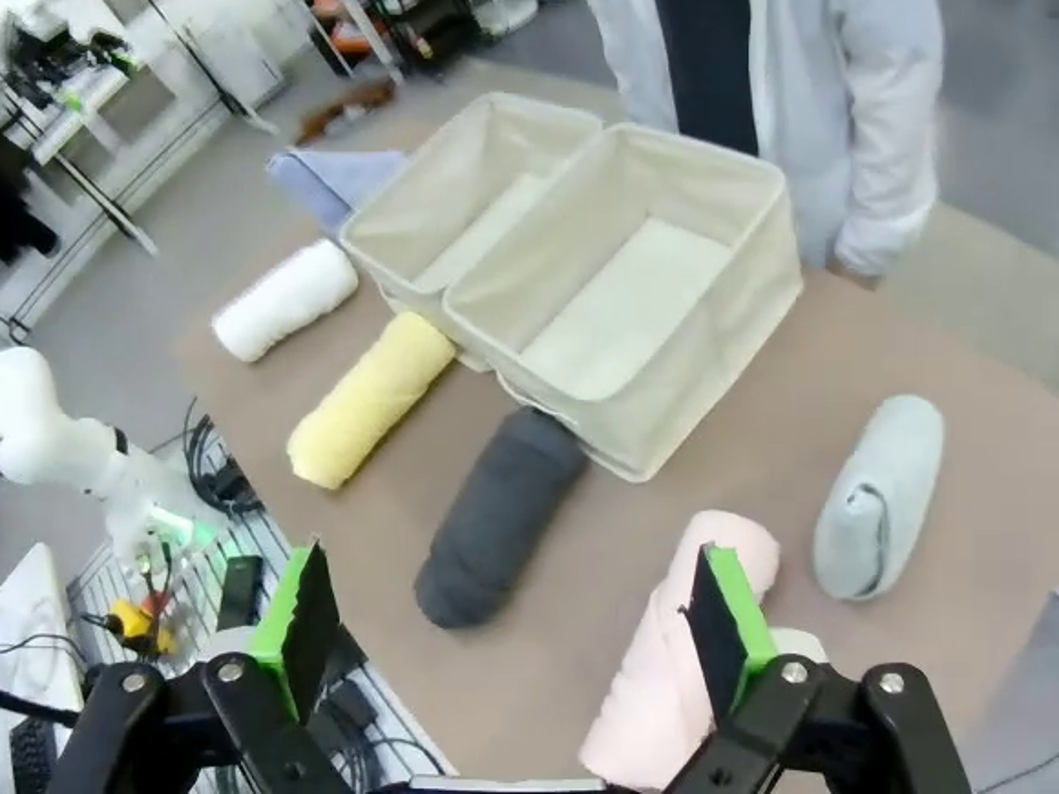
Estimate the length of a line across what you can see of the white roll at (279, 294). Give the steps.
Actual span ≈ 9.0 cm
Endpoints: (265, 274), (302, 326)
Apparent span = sqrt((302 - 265)^2 + (326 - 274)^2) = 64 px
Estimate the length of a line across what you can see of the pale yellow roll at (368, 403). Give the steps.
Actual span ≈ 7.4 cm
Endpoints: (342, 380), (393, 425)
Apparent span = sqrt((393 - 342)^2 + (425 - 380)^2) = 68 px
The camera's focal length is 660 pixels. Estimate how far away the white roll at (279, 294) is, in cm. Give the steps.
Depth = focal length * actual span / apparent span = 660 * 9.0 / 64 = 92.8 cm
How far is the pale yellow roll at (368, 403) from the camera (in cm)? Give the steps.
Depth = focal length * actual span / apparent span = 660 * 7.4 / 68 = 71.8 cm
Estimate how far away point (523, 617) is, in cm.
56.5
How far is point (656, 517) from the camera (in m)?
0.564
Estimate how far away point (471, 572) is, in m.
0.540
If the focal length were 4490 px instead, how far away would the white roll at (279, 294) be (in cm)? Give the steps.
Depth = focal length * actual span / apparent span = 4490 * 9.0 / 64 = 631.4 cm
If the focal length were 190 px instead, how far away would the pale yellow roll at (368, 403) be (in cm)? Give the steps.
Depth = focal length * actual span / apparent span = 190 * 7.4 / 68 = 20.7 cm
